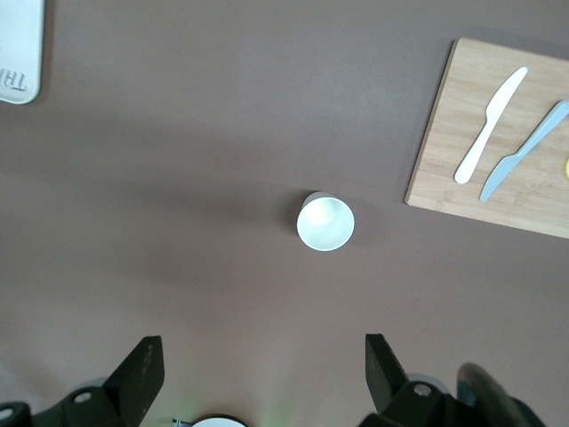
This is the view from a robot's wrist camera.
gripper aim correction toward the white cup @ [324, 224]:
right: 7.4 cm, up: 0.1 cm
